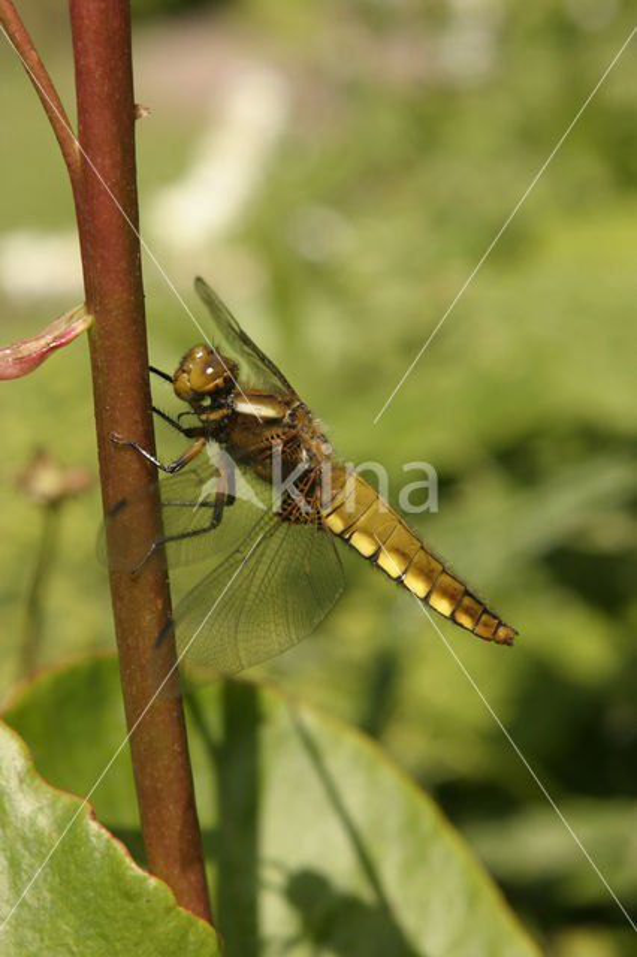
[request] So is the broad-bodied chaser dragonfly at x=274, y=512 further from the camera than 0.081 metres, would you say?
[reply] Yes.
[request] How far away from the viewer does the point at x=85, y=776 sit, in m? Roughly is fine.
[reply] 0.13
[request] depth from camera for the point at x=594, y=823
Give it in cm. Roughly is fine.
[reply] 20
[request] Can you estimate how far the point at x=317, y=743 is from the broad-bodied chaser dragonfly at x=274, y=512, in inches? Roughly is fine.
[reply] 1
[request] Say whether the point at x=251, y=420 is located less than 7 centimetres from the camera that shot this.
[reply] No.
